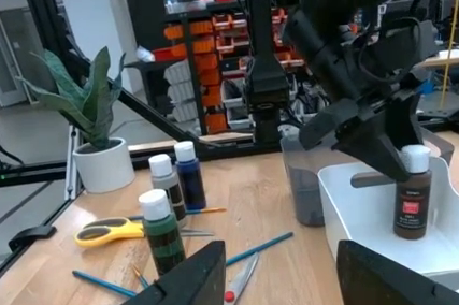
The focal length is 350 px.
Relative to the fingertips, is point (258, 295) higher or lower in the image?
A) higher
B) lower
B

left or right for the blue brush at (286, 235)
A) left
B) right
B

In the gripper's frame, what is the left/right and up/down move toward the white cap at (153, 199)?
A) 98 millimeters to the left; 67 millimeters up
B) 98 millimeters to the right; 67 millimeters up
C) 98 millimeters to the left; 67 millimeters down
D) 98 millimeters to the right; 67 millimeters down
C

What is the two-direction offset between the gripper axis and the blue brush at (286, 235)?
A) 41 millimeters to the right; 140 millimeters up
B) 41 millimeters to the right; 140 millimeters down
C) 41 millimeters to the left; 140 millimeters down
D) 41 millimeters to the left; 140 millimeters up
B

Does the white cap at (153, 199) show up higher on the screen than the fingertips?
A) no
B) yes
B

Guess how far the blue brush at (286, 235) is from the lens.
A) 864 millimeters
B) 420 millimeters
B

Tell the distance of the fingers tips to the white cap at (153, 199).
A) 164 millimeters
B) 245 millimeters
B

